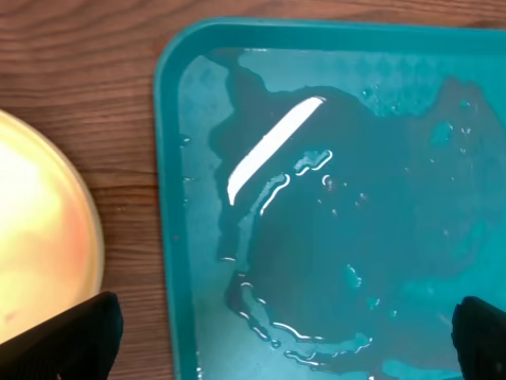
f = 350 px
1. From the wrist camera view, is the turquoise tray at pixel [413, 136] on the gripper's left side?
no
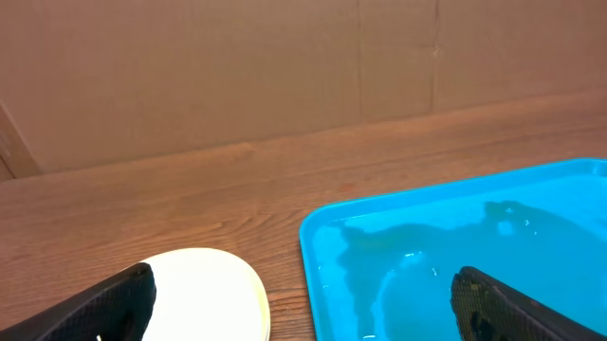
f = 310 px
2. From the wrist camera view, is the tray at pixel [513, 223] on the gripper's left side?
no
